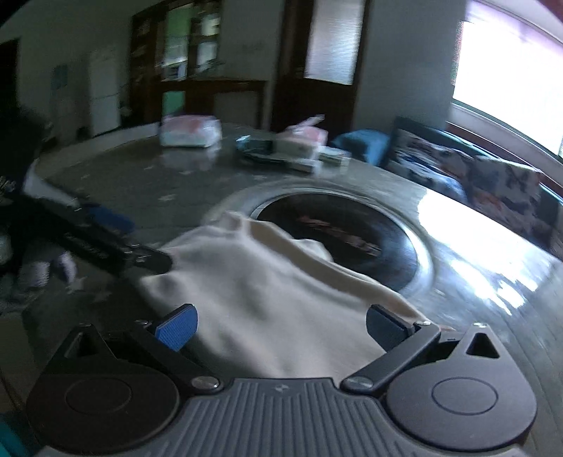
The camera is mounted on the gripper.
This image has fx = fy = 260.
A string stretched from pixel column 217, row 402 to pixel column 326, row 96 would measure 2658 mm.
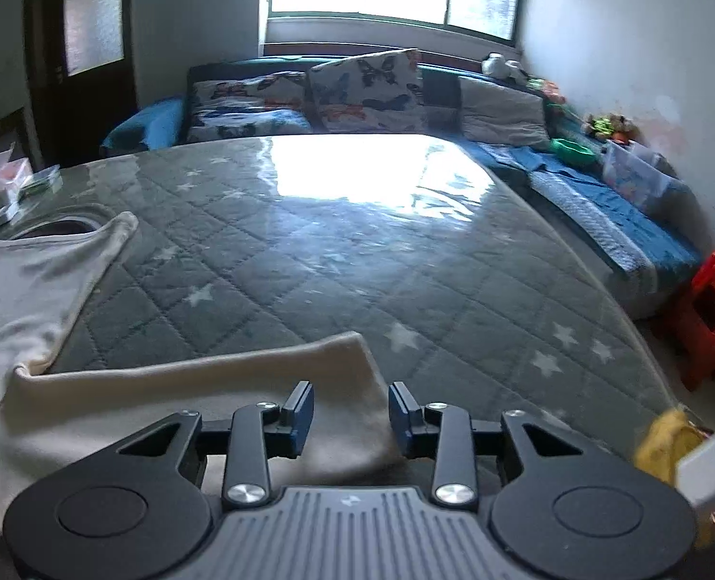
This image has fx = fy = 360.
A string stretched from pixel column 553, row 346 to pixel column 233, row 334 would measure 225 mm.
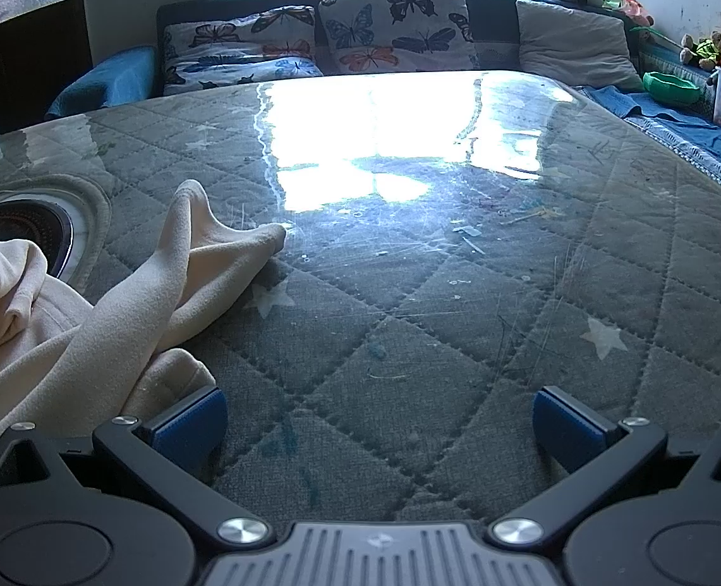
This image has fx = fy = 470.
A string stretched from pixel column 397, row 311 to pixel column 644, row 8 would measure 2788 mm.
